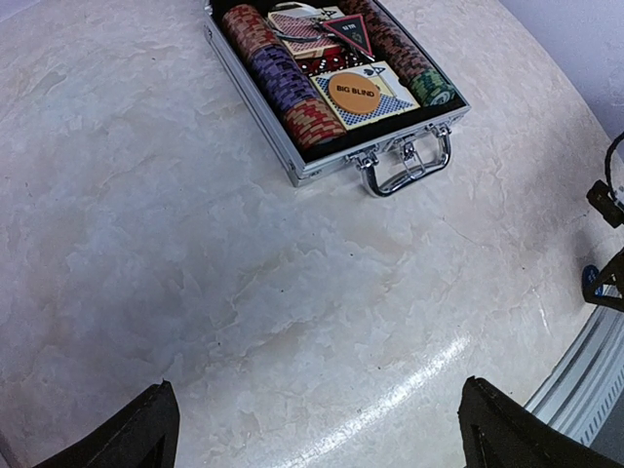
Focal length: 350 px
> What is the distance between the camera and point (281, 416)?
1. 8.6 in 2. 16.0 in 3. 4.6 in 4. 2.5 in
1. 8.6 in
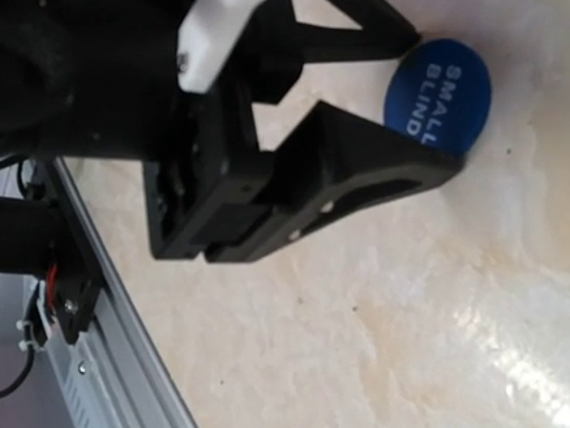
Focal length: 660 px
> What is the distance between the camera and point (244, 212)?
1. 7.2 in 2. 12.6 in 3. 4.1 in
1. 7.2 in
